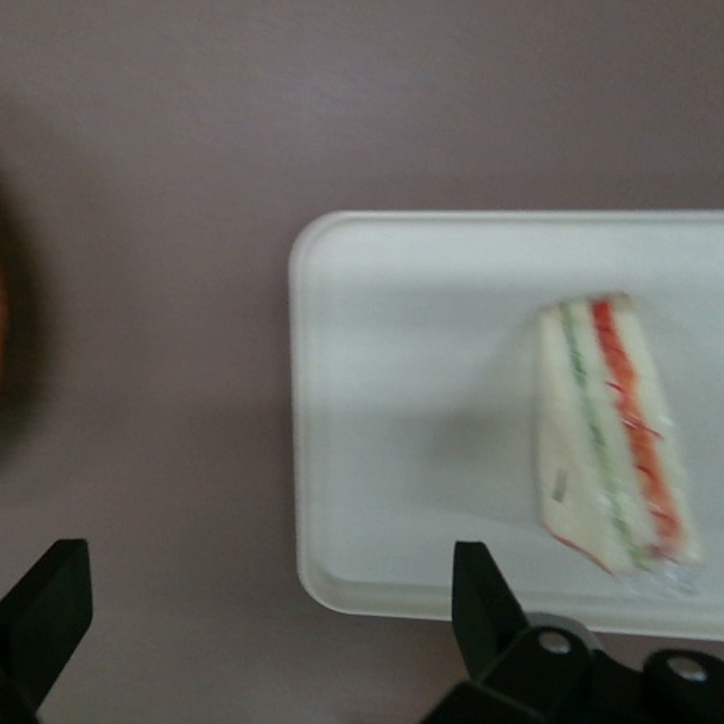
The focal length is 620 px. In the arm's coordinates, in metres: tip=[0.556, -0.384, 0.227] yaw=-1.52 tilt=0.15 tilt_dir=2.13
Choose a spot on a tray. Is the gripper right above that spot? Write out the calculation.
Tray: at (416, 303)
Spot straight below the gripper: (349, 349)
Offset right in the picture ~ 0.040 m
Offset up in the picture ~ 0.029 m
Picture right, in the arm's axes = (cos(yaw), sin(yaw)) = (cos(-1.52), sin(-1.52)) = (0.051, -0.999)
Picture up, in the arm's axes = (-sin(yaw), cos(yaw)) = (0.999, 0.051)
Move = offset right * picture right + offset up * picture up = 0.040 * (0.051, -0.999) + 0.029 * (0.999, 0.051) = (0.031, -0.038) m
Target = tip + move = (0.556, -0.384) + (0.031, -0.038) = (0.587, -0.422) m
Length of the move = sqrt(0.031**2 + (-0.038)**2) = 0.049 m
Lined up (within 0.02 m)? 0.049 >= 0.02, so no
